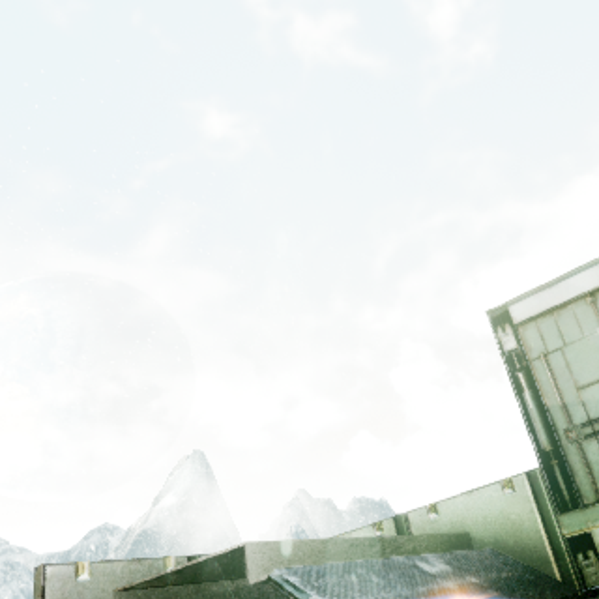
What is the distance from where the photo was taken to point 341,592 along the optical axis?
153 inches

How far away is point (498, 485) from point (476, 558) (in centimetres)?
103

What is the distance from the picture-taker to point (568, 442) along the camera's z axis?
611 centimetres

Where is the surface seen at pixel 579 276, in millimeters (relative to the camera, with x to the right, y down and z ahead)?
(3233, -256, 6528)

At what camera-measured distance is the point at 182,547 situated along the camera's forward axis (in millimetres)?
80317

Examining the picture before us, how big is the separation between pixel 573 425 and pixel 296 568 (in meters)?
3.62

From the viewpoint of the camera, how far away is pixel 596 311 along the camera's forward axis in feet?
20.7

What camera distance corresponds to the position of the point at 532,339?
6724 mm

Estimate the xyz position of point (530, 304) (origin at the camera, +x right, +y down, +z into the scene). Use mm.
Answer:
(2778, 68, 6833)

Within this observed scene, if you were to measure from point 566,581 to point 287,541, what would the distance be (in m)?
3.24

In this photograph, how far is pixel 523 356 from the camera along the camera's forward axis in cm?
676

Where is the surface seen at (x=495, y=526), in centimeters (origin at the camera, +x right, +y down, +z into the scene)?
(220, 253, 639)

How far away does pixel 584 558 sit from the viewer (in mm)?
5722

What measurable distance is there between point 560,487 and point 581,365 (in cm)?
133

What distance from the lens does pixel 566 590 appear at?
550cm

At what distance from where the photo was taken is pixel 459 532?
21.8 ft

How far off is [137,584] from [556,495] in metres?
4.19
